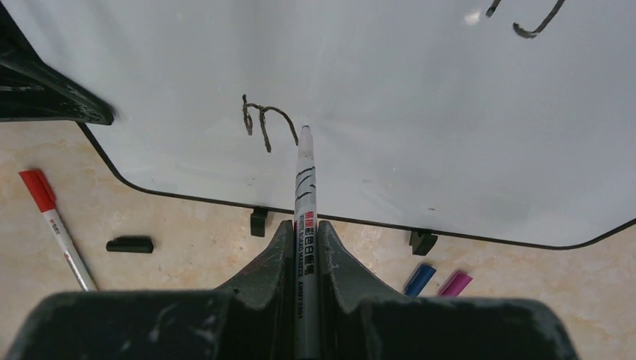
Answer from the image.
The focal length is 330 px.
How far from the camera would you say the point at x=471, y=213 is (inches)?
10.5 inches

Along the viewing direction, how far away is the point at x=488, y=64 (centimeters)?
15.3 centimeters

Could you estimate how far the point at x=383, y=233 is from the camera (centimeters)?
31.7 centimeters

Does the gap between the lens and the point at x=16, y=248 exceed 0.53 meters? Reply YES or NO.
NO

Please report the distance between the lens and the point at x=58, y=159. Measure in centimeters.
30.2 centimeters

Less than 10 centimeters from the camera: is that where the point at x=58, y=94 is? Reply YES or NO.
NO

